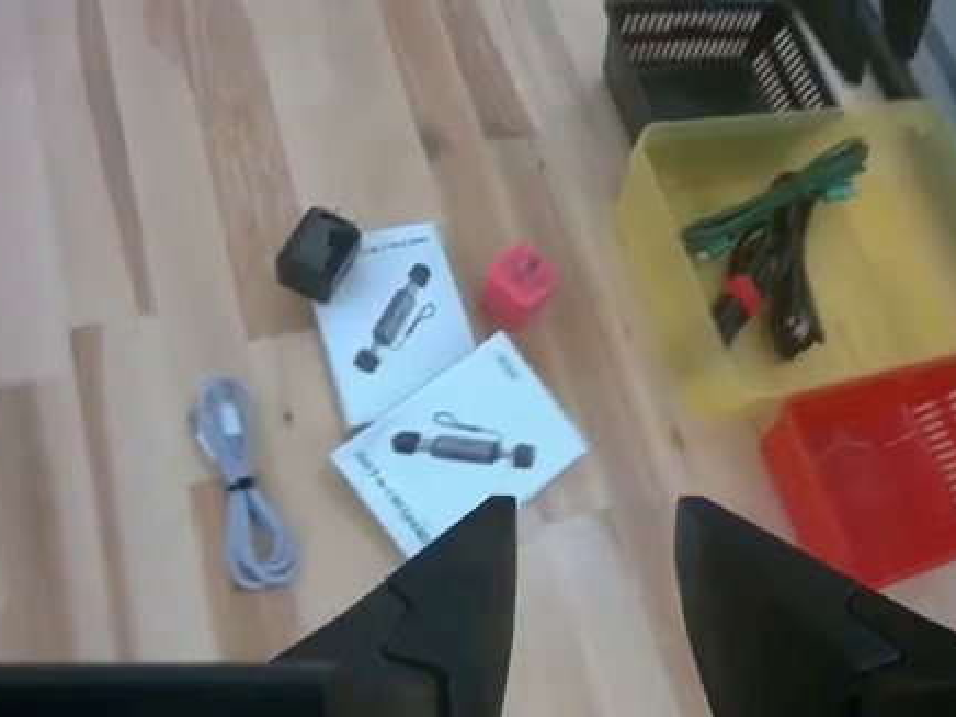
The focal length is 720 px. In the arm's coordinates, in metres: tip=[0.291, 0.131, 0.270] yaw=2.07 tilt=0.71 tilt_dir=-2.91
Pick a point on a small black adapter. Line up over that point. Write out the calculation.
Small black adapter: pixel (316, 255)
Where the gripper would land: (426, 604)
Error right in the picture ≈ -0.071 m
Error up in the picture ≈ 0.175 m
Picture right, in the arm's axes = (cos(yaw), sin(yaw)) = (cos(2.07), sin(2.07)) = (-0.479, 0.878)
Picture up, in the arm's axes = (-sin(yaw), cos(yaw)) = (-0.878, -0.479)
Move = error right × picture right + error up × picture up = -0.071 × (-0.479, 0.878) + 0.175 × (-0.878, -0.479) = (-0.120, -0.146) m
Target = tip + move = (0.291, 0.131) + (-0.120, -0.146) = (0.171, -0.015) m
Distance to move = √((-0.120)² + (-0.146)²) = 0.189 m
Already lined up (within 0.02 m)? 0.189 ≥ 0.02, so no
